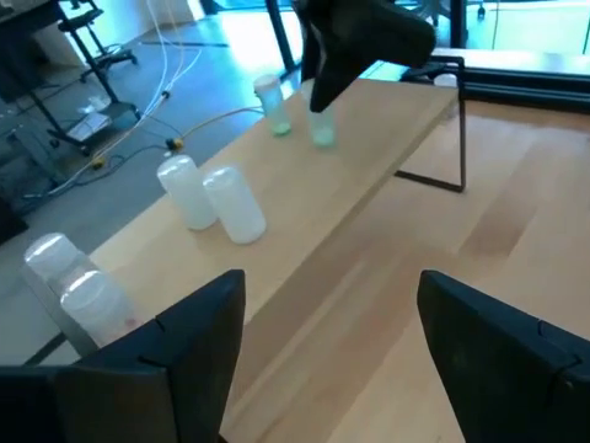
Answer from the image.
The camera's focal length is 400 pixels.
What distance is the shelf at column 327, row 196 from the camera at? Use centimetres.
34.7 cm.
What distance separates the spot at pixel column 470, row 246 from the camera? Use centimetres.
44.7 cm.
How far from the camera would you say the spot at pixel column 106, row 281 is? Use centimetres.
26.0 cm.
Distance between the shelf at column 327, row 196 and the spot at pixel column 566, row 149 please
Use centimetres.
37.3 cm.
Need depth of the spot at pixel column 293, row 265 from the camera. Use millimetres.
300 mm.
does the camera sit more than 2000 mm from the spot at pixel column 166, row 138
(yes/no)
Yes.
